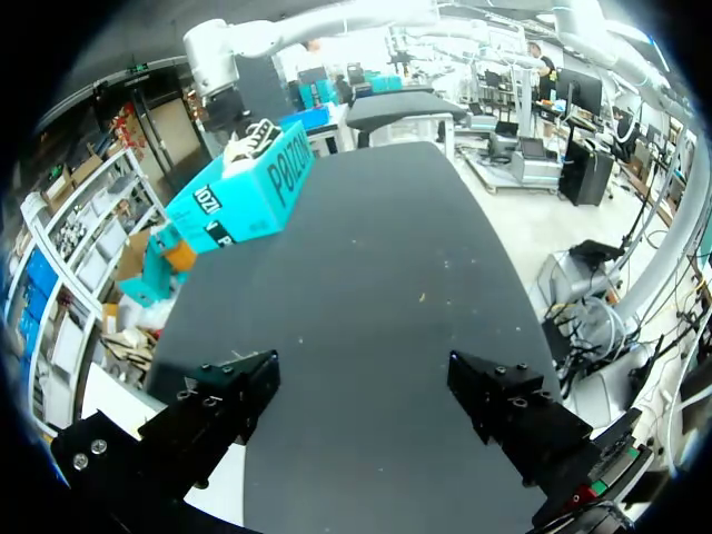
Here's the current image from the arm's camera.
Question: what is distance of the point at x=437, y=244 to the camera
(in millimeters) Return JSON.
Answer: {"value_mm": 366}

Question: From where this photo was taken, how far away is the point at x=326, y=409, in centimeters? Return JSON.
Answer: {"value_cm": 23.4}

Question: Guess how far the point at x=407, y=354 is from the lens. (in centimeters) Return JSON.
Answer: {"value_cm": 26.2}

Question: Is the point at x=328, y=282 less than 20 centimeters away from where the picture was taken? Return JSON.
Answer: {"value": false}

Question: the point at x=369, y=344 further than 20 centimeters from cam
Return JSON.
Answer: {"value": true}

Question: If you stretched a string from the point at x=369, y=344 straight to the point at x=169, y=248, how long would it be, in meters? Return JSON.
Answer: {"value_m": 1.586}

